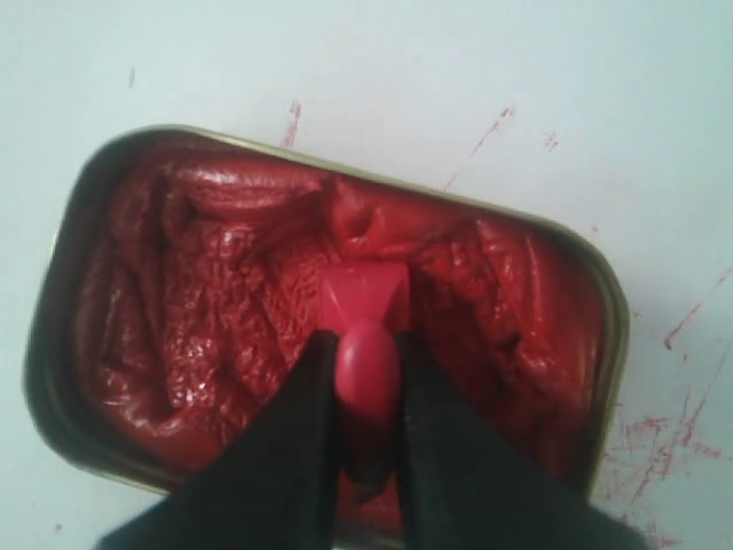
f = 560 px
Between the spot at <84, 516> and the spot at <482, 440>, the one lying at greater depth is the spot at <84, 516>.
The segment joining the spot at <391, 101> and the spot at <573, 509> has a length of 5 inches.
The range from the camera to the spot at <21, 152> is 7 inches.
